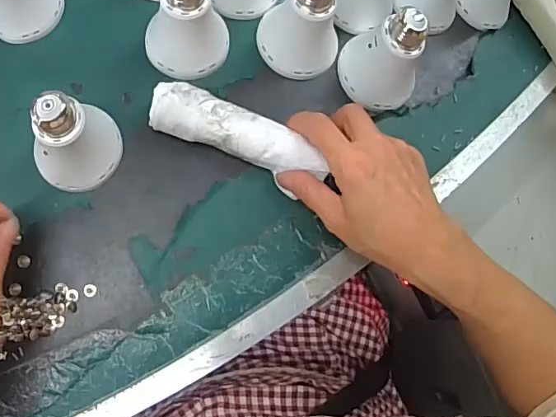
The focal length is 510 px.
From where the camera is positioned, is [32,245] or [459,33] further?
[459,33]

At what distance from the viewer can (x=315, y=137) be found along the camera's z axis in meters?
0.322

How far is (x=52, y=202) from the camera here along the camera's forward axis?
334mm

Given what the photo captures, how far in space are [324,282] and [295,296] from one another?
0.075 feet

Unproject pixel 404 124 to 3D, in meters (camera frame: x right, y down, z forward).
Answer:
(0.103, -0.062, 0.391)

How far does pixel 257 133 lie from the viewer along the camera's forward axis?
0.336m

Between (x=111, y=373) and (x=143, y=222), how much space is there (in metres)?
0.109

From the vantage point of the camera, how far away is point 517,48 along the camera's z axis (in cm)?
42.4

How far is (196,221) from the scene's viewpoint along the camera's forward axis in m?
0.349

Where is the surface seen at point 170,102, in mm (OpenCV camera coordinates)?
(-71, -71, 325)

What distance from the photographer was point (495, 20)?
1.373ft

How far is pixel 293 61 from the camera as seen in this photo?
1.213 feet

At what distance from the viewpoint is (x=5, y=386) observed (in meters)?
0.307

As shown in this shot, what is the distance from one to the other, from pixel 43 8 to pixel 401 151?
0.923 ft

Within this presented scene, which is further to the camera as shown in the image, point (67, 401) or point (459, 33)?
point (459, 33)

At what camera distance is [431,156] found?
38.9 cm

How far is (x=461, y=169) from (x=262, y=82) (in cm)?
17.5

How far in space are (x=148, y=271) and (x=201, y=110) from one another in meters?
0.116

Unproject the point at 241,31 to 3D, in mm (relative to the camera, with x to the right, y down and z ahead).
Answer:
(-24, -137, 380)

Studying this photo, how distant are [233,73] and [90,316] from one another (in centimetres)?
20.7
